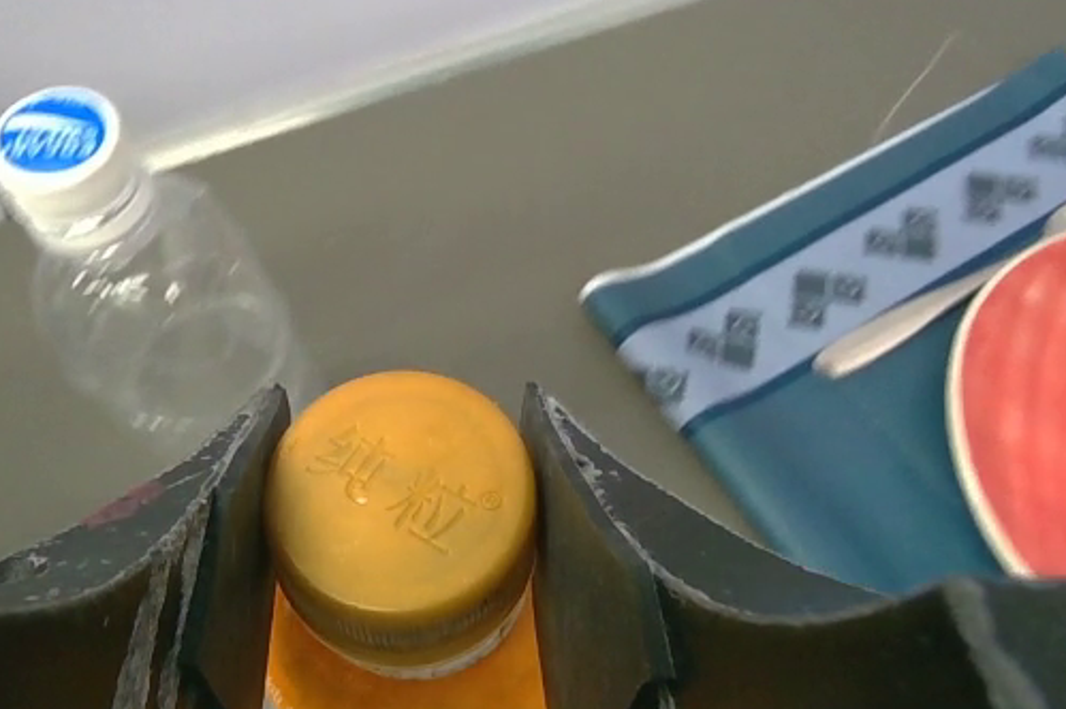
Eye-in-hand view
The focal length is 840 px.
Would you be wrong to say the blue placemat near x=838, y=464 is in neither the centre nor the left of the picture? No
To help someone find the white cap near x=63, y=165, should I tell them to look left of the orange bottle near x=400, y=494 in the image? Yes
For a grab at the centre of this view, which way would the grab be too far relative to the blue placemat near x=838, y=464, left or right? Left
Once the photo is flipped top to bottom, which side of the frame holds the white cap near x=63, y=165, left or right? Left
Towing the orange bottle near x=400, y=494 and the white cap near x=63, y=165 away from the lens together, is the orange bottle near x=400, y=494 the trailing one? Yes
